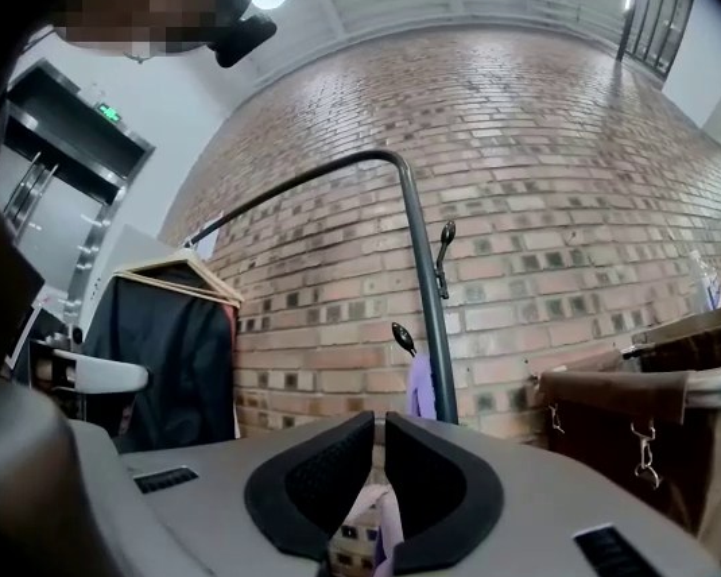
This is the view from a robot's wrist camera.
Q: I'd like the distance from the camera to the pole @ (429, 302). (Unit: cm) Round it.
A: Approximately 24 centimeters
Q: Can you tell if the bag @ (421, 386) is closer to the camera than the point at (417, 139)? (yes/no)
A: Yes
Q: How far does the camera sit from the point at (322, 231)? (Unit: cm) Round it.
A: Approximately 68 centimeters
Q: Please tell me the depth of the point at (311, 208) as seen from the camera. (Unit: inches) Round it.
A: Approximately 29 inches
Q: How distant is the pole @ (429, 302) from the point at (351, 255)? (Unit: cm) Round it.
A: Approximately 39 centimeters
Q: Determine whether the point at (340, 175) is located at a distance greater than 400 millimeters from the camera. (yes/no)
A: Yes
